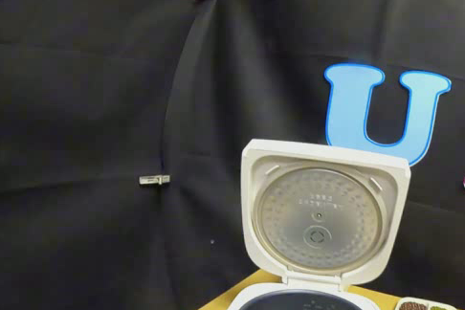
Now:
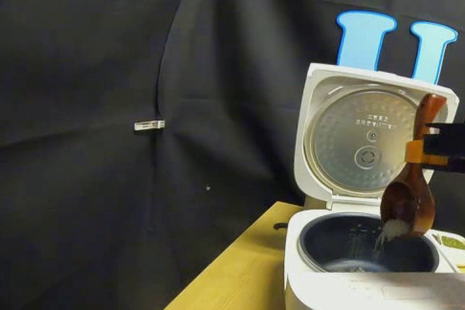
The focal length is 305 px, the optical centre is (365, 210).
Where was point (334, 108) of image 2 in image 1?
[274, 187]
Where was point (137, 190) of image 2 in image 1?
[143, 238]
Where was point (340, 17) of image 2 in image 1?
[327, 71]
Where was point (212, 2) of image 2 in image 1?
[210, 58]
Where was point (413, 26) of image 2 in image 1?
[402, 77]
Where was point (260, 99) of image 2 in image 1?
hidden
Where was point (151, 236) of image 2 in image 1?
[157, 281]
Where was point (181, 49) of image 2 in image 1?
[182, 106]
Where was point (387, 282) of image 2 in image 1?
out of view
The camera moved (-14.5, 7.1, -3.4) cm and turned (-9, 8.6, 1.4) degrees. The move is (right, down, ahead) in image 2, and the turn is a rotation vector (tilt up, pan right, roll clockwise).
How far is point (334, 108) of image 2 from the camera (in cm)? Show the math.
Same point in image 1: (274, 187)
Lens distortion: too large to triangulate
Estimated depth ≈ 41.6 cm
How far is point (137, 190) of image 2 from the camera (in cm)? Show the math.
Same point in image 1: (143, 238)
Lens distortion: too large to triangulate
Estimated depth ≈ 70.4 cm
